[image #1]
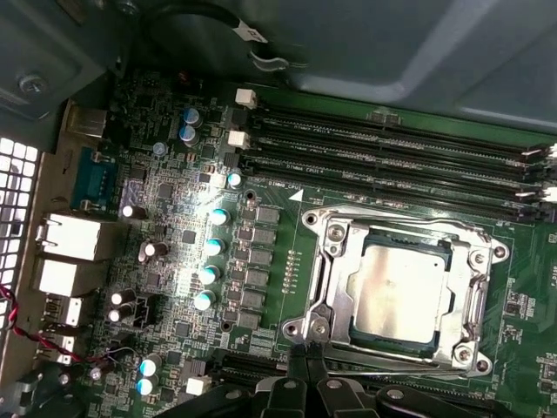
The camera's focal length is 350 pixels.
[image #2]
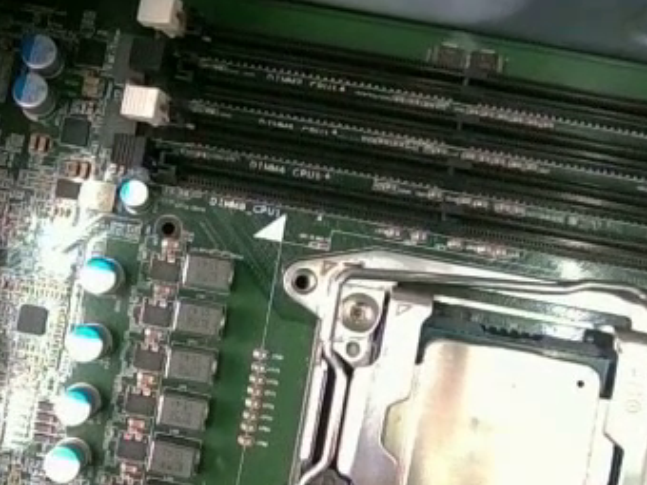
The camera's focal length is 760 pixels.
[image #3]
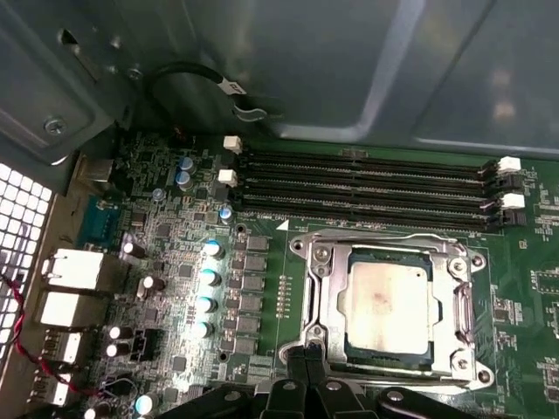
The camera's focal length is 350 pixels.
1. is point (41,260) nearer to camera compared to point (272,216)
yes
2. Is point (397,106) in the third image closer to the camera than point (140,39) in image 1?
no
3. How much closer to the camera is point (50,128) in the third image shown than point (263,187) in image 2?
0.037 meters
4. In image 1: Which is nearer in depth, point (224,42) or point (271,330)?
point (224,42)
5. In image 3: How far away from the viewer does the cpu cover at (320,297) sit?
approximately 0.174 meters
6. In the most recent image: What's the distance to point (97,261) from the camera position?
approximately 0.159 meters
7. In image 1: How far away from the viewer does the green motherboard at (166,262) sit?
approximately 0.174 meters
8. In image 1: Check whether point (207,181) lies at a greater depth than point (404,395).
yes
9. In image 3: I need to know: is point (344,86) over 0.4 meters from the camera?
no
